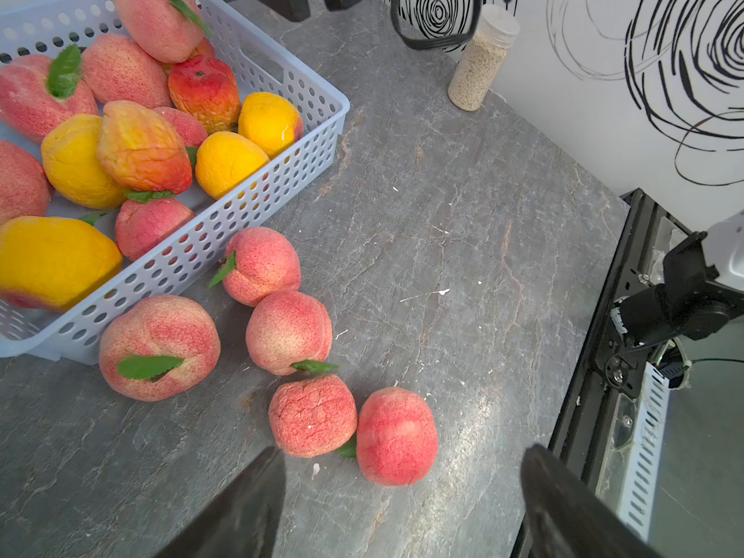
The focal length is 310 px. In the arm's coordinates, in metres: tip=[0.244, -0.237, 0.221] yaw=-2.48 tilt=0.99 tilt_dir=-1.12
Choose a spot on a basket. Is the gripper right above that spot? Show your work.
Basket: pixel (341, 103)
Going straight down, the gripper lands at: (329, 458)
Offset right in the image ≈ -0.030 m, after correcting for the viewing angle (in raw pixels, the point is right of the landing spot)
Offset up in the image ≈ 0.325 m
Image right, in the arm's axes = (cos(yaw), sin(yaw)) = (cos(-2.48), sin(-2.48)) = (-0.789, -0.614)
Image up, in the arm's axes = (-sin(yaw), cos(yaw)) = (0.614, -0.789)
Move = offset right × image right + offset up × image up = -0.030 × (-0.789, -0.614) + 0.325 × (0.614, -0.789) = (0.223, -0.238) m
New position = tip + move = (0.244, -0.237) + (0.223, -0.238) = (0.467, -0.475) m
Length of the move = √(0.223² + (-0.238)²) = 0.326 m
Lined up (within 0.02 m)? 0.326 ≥ 0.02, so no
